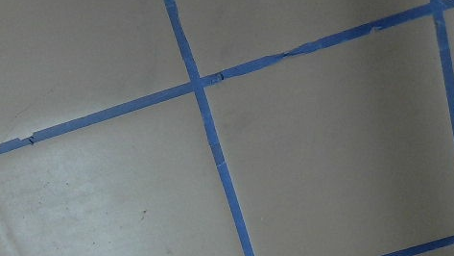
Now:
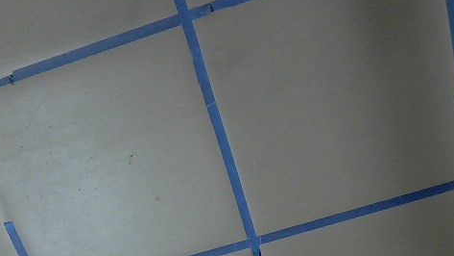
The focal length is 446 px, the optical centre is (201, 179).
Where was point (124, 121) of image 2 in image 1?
[138, 179]
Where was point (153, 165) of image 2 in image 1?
[165, 220]
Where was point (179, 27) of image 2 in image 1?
[192, 93]
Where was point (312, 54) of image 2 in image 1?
[317, 118]
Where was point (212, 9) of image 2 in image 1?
[223, 77]
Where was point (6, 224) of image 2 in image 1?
out of view
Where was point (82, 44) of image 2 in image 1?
[99, 109]
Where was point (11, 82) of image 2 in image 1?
[32, 143]
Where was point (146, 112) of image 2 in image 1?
[159, 171]
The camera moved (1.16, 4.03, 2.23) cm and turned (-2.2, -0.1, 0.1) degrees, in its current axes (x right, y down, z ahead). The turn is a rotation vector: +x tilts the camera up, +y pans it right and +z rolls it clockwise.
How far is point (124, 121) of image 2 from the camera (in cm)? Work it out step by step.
In image 1: (138, 179)
Lens distortion: small
Corrected for the turn = (138, 179) rotated by (2.2, 0.1, -0.1) degrees = (139, 162)
Shift in y = 162 − 121 = 41 px
Pixels from centre = 162 − 179 = -17 px
Depth = (focal length × move down − pixels from centre × move ahead) / shift = (446 × 4.03 − (-17) × 2.23) / 41 = (1797.38 − (-37.91)) / 41 = 1835.29 / 41 = 44.8 cm
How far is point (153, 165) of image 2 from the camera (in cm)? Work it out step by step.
In image 1: (165, 220)
Lens distortion: small
Corrected for the turn = (165, 220) rotated by (2.2, 0.1, -0.1) degrees = (166, 203)
Shift in y = 203 − 165 = 38 px
Pixels from centre = 203 − 179 = 24 px
Depth = (focal length × move down − pixels from centre × move ahead) / shift = (446 × 4.03 − 24 × 2.23) / 38 = (1797.38 − 53.52) / 38 = 1743.86 / 38 = 45.9 cm
